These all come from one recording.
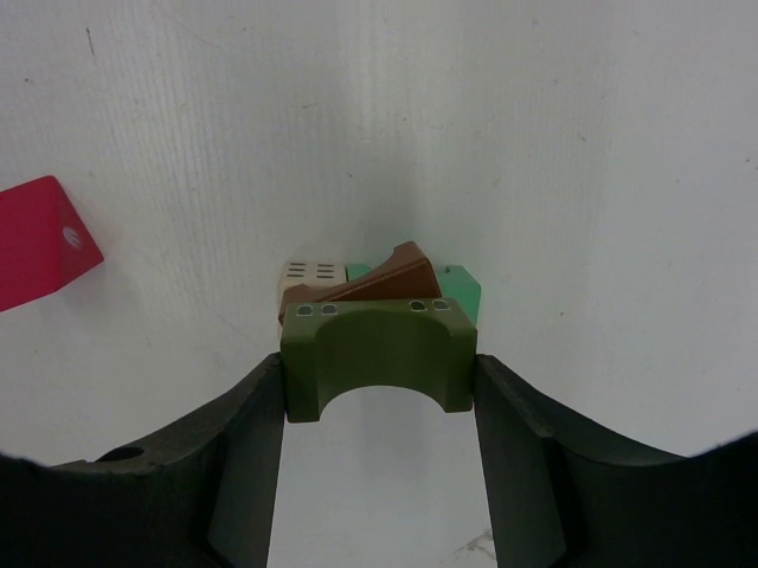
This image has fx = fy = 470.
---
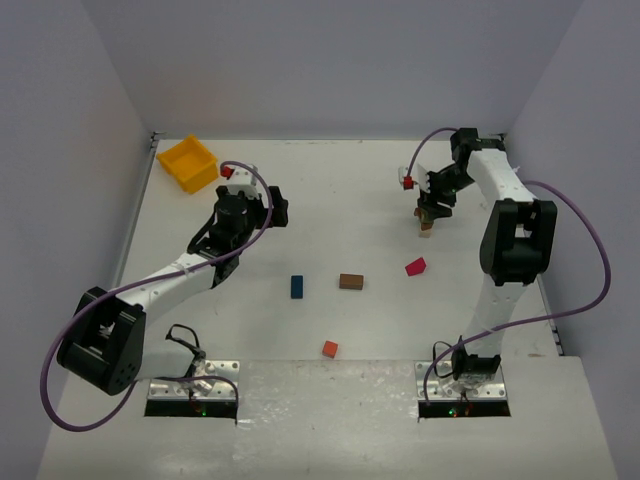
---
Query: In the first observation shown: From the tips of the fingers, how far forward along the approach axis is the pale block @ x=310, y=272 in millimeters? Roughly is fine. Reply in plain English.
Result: In the gripper's forward direction, the gap from the tips to the pale block @ x=310, y=272 measures 58 millimetres.
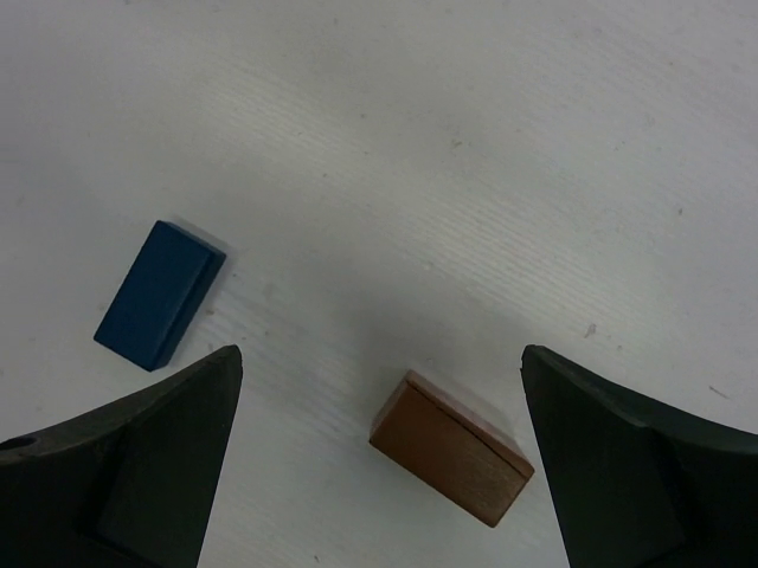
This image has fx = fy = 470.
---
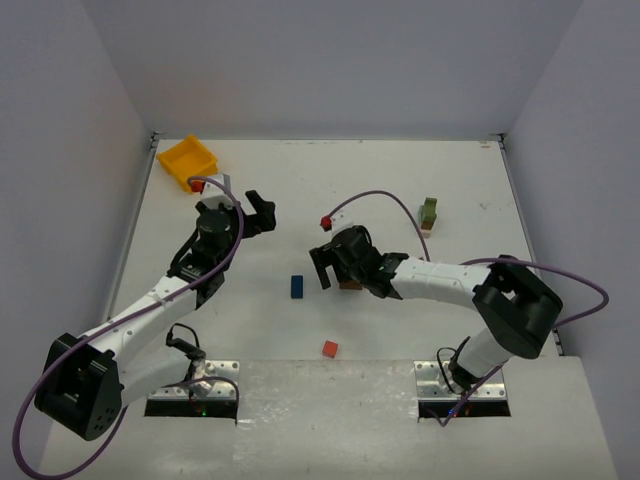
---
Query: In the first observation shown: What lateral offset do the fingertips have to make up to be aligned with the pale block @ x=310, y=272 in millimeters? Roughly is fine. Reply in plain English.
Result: To be in line with the pale block @ x=310, y=272, the fingertips should slide 33 millimetres to the left.
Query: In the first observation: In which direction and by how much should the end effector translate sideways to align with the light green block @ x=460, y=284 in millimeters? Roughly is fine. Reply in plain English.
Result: The left-right offset of the light green block @ x=460, y=284 with respect to the end effector is 33 millimetres to the right.
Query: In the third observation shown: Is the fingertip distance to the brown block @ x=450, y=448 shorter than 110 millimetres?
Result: Yes
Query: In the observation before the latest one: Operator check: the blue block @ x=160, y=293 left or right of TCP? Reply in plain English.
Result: To center on the blue block @ x=160, y=293, the arm must translate left.
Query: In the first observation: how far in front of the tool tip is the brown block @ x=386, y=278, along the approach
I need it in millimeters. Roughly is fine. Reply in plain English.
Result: Projected onto the approach axis, the distance from the fingertips to the brown block @ x=386, y=278 comes to 31 millimetres.
